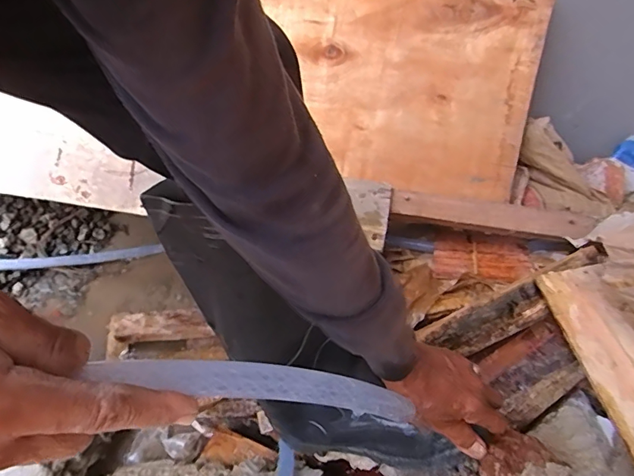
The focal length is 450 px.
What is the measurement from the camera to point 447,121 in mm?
758

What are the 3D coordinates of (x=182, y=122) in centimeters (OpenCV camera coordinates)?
(-6.0, -5.2, 20.4)

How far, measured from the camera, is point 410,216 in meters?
0.710

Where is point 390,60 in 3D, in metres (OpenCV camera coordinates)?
(0.122, -0.293, 0.752)

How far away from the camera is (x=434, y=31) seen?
2.431ft

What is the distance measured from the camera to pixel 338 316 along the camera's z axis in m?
0.350

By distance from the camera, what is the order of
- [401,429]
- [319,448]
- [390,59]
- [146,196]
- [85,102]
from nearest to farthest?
[85,102], [146,196], [401,429], [319,448], [390,59]

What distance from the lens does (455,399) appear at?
421mm

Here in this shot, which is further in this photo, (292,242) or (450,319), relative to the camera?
(450,319)

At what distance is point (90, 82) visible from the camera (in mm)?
303

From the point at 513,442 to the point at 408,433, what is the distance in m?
0.102

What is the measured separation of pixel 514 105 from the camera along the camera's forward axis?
0.747 m

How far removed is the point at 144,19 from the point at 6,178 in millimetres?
747

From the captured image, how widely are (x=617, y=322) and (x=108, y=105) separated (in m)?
0.539

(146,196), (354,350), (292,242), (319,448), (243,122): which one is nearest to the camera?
(243,122)

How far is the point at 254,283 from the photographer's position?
400 millimetres

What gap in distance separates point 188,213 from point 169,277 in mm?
605

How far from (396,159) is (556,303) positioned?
0.364 m

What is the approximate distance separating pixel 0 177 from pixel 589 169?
103.2 cm

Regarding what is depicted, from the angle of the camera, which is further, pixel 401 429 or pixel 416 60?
pixel 416 60

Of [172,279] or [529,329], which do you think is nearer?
[529,329]

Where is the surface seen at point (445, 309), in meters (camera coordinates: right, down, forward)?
(0.179, 0.100, 0.631)

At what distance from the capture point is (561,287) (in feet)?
1.766
